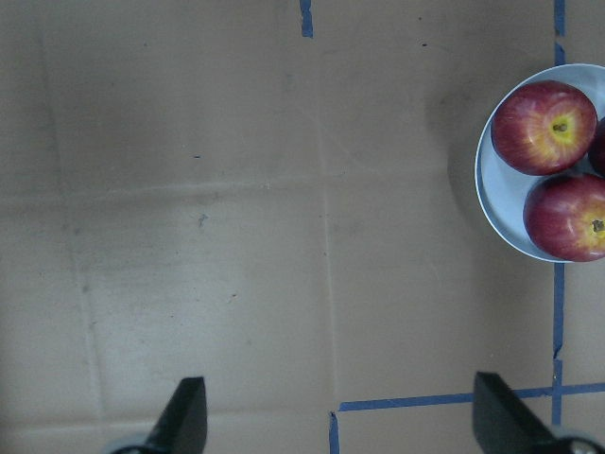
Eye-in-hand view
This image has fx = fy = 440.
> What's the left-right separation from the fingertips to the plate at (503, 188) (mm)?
right: 178
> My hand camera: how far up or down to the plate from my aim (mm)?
up: 65
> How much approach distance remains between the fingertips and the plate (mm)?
270
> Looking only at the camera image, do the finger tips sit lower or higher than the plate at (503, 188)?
lower
